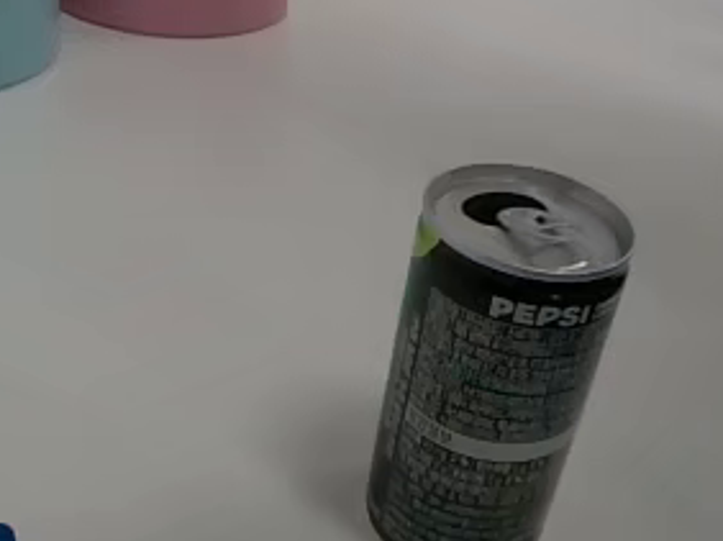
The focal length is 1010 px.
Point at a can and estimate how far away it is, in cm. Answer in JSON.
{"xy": [506, 311], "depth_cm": 23.0}
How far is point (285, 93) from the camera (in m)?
0.538
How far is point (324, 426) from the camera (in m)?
0.324
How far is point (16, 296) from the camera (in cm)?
35.7
